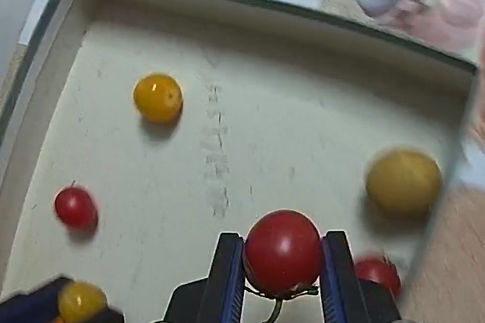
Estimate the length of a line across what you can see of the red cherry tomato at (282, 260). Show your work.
True size ≈ 2.3 cm
Edges: (264, 215), (298, 297)
Apparent size = sqrt((298 - 264)^2 + (297 - 215)^2) = 89 px
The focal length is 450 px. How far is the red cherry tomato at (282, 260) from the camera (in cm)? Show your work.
Distance from the camera = focal length * true size / apparent size = 450 * 2.3 / 89 = 11.6 cm
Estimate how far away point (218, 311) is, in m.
0.08
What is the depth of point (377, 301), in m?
0.09
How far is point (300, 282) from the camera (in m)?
0.10
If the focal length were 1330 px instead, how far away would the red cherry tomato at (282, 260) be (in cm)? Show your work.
Distance from the camera = focal length * true size / apparent size = 1330 * 2.3 / 89 = 34.4 cm
